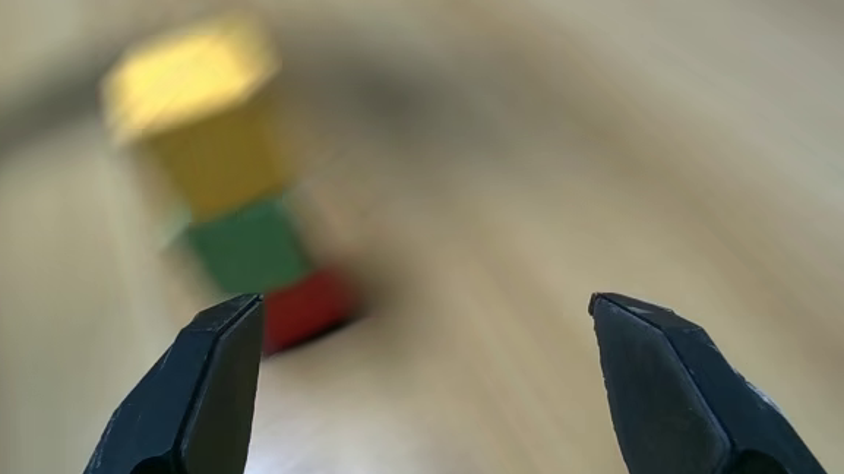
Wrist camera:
Operator: If you slide a card upward over the picture from the bottom, which of the red block near (306, 307) or the yellow block near (189, 98) disappears sooner?
Robot: the red block
Operator: Which statement about distance from the camera is false: the red block near (306, 307) is nearer or the yellow block near (189, 98) is nearer?
Robot: the red block is nearer
Operator: A scan reads the image's pixels row by row starting from the bottom. Which does it reach first, the yellow block near (189, 98) or the red block near (306, 307)?
Robot: the red block
